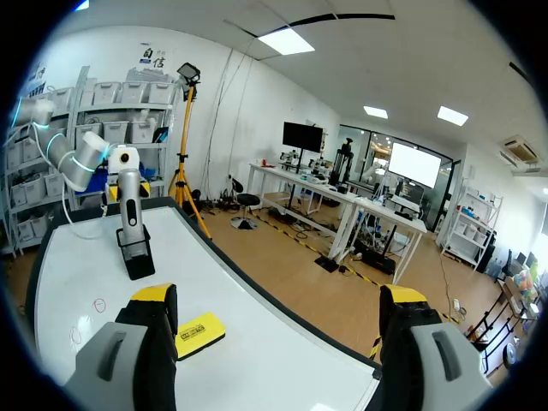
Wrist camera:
**Question:** Say which is more distant from the camera: point x=312, y=88 or point x=392, y=171. Reply in plain English.
**Answer:** Point x=312, y=88 is the more distant one.

**Question:** Kindly provide the distance between point x=336, y=205 and point x=252, y=79. I need it in centimeters. Reply in plain English.
**Answer:** My estimate is 331 cm.

**Question:** Which object lies further away from the lens, point x=295, y=97 or point x=336, y=205? Reply in plain English.
**Answer:** Point x=336, y=205 is the farther one.

**Question:** Is point x=316, y=79 or point x=252, y=79 the nearer one? Reply in plain English.
**Answer:** The closer one is point x=252, y=79.

